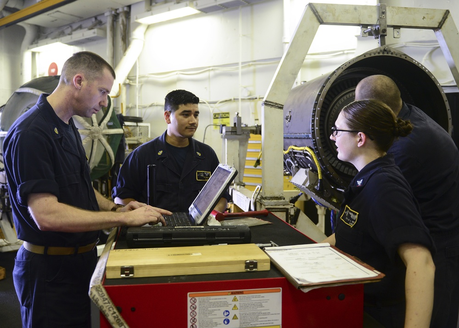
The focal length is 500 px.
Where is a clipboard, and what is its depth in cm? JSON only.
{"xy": [321, 266], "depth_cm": 155.5}
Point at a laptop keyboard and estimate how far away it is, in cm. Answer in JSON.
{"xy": [177, 219], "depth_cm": 203.2}
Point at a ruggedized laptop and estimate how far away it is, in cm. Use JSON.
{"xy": [204, 199], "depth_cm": 198.7}
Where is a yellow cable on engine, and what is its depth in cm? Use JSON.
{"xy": [311, 154], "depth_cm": 292.4}
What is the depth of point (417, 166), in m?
2.211
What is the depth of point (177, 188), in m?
2.707
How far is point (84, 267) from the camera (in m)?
2.154
